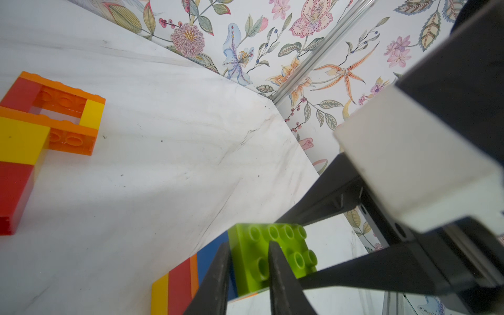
I need to point straight at the green brick. How much left/right, how much up/down in cm?
0.1 to the right; 1.2 up

